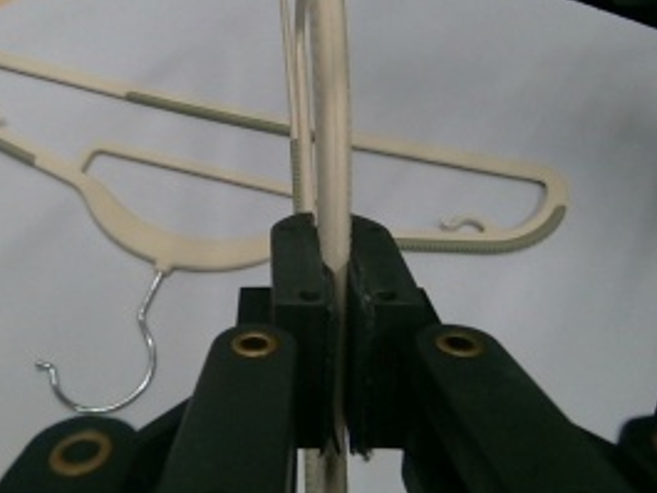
| closer to camera (the surface at (432, 147) vs the surface at (544, 80)) | The surface at (432, 147). |
| the surface at (459, 484) camera distance | 6.5 centimeters. |
| depth of the surface at (23, 385) | 23.0 centimeters. |
| more remote of the surface at (638, 21) and the surface at (202, 471) | The surface at (638, 21). |
| the surface at (479, 35) camera depth | 42.8 centimeters. |
